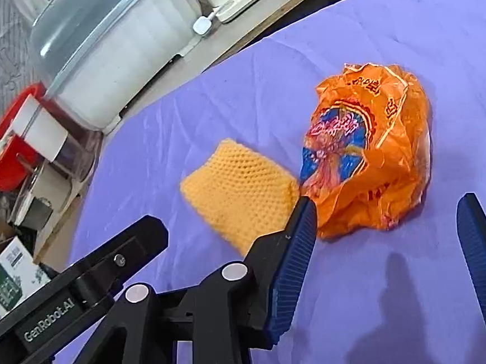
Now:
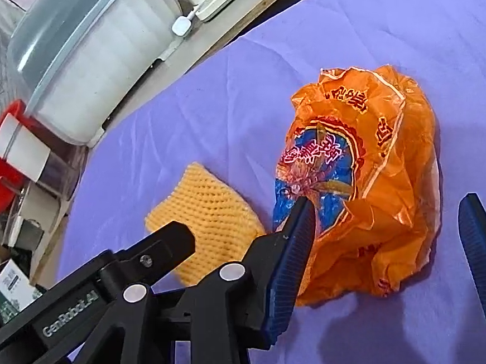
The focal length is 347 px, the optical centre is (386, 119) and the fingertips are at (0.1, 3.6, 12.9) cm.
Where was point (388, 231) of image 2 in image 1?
[393, 172]
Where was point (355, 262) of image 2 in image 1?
[365, 204]
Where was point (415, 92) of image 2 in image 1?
[415, 84]
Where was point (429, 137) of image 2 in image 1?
[424, 116]
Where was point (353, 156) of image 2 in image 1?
[367, 128]
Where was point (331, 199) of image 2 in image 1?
[349, 159]
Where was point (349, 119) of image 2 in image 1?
[365, 100]
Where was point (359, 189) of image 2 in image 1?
[372, 147]
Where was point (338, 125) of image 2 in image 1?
[357, 105]
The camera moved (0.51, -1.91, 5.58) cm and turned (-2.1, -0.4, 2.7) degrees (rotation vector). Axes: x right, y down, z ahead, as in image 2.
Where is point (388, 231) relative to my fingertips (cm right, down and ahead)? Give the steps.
In image 1: (393, 172)
Lens distortion: small
Without the rotation = (393, 172) rotated by (2.1, 0.4, -2.7) degrees = (398, 159)
Shift in y = 159 - 231 = -72 px
Pixels from centre = 159 - 119 = 40 px
Depth = (focal length × move down - pixels from centre × move ahead) / shift = (347 × (-1.91) - 40 × 5.58) / (-72) = (-662.77 - 223.2) / (-72) = -885.97 / (-72) = 12.3 cm
Right of the camera = (x - centre x) × depth / focal length = (388 - 386) × 12.3 / 347 = 0.1 cm
Down from the camera = (y - centre y) × depth / focal length = (231 - 119) × 12.3 / 347 = 4.0 cm
From the fingertips = (right, down, depth) - fingertips = (0.1, 4.0, 12.3) - (0.1, 3.6, 12.9) = (0.0, 0.4, -0.6) cm
Would the fingertips close on that exact spot? yes
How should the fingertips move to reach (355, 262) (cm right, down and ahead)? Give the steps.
In image 1: (365, 204)
Lens distortion: too large to triangulate
Depth ≈ 13.3 cm
Right of the camera ≈ -1.3 cm
Down from the camera ≈ 5.9 cm
From the fingertips = (right, down, depth) - fingertips = (-1.3, 5.9, 13.3) - (0.1, 3.6, 12.9) = (-1.4, 2.3, 0.4) cm
Would the fingertips close on that exact spot? no
